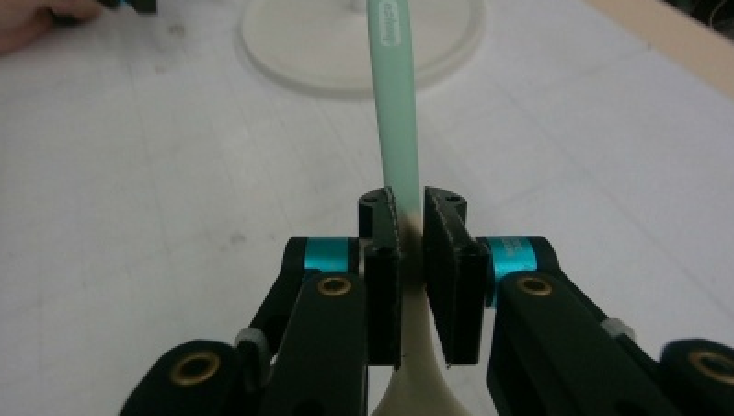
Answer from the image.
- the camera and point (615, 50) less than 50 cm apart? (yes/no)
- Yes
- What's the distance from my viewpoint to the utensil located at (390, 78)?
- 11.5 cm
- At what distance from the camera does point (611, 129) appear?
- 26.6 cm
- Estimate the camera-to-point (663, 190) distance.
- 23.8 cm
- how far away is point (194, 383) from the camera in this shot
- 5.1 cm
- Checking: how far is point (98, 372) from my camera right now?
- 19.6 cm
